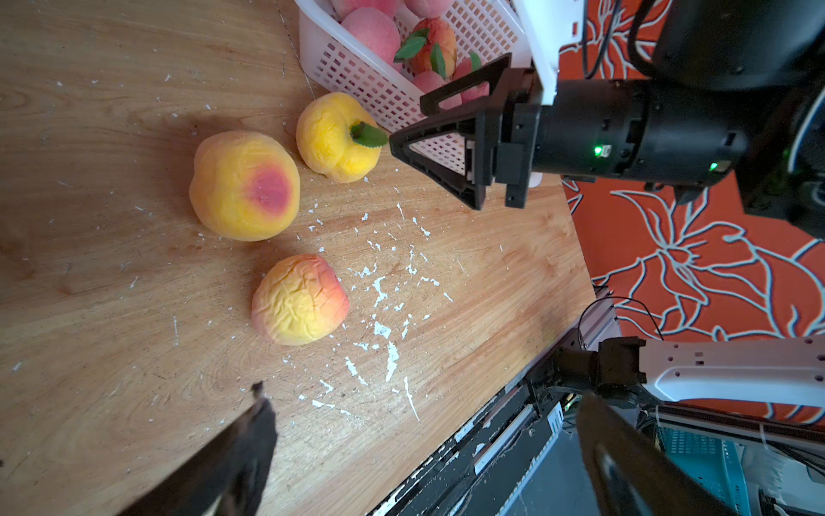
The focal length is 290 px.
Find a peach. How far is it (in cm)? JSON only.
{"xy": [299, 299], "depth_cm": 21.4}
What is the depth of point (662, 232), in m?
0.617
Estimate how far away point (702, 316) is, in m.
0.598
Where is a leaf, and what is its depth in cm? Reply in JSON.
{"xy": [368, 135], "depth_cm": 26.6}
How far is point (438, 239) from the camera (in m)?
0.400
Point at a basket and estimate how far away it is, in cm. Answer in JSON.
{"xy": [345, 67], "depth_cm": 28.3}
